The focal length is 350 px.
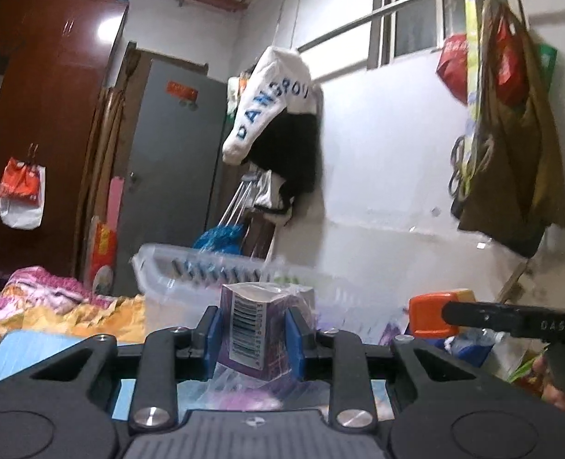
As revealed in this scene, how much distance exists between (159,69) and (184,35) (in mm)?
567

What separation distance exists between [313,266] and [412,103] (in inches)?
31.35

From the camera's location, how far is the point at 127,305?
1.162 meters

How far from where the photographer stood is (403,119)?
3.827 ft

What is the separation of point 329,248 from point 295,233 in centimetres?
26.5

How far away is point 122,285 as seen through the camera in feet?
8.143

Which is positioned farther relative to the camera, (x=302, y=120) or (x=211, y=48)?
(x=211, y=48)

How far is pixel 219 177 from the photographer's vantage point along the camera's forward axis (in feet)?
9.441

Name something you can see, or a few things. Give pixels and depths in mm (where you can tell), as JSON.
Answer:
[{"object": "clear plastic basket", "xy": [178, 274]}, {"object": "small purple box", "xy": [259, 325], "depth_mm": 143}, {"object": "pink floral quilt", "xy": [35, 297], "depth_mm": 906}]

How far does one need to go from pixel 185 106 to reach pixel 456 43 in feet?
7.496

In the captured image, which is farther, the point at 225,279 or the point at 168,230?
the point at 168,230

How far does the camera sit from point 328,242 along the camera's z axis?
1445 millimetres

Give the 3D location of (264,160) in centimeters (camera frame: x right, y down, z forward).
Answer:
(-7.5, -28.7, 141.4)

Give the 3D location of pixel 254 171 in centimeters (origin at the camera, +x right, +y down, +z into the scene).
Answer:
(-16.3, -34.5, 203.1)

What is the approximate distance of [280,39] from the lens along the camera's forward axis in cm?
211.5

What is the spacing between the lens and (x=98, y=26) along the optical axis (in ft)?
6.191

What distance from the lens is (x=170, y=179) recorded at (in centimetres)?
263.6

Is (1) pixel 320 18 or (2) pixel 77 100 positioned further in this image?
(2) pixel 77 100
